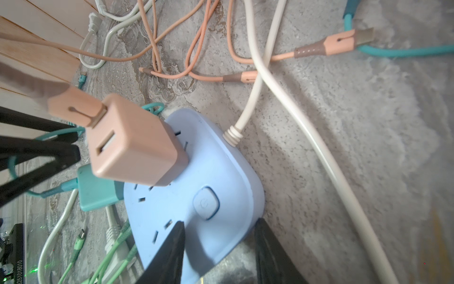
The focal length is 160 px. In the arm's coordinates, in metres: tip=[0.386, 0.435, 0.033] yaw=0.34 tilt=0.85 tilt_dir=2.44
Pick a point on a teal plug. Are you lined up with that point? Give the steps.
Teal plug: pixel (100, 191)
Where the gripper would land if lowered straight down: (214, 229)
Error right in the image ≈ -0.121 m
Error up in the image ≈ 0.016 m
Image right, in the arm's axes = (cos(yaw), sin(yaw)) = (cos(0.34), sin(0.34)) = (0.943, 0.333)
Image up, in the arm's axes = (-sin(yaw), cos(yaw)) = (-0.333, 0.943)
Move = error right * image right + error up * image up = -0.121 * (0.943, 0.333) + 0.016 * (-0.333, 0.943) = (-0.119, -0.025) m
Goal = tip + move = (0.386, 0.435) + (-0.119, -0.025) = (0.267, 0.410) m
Length of the move = sqrt((-0.119)^2 + (-0.025)^2) = 0.122 m
Lined up (within 0.02 m)? 0.122 >= 0.02, so no
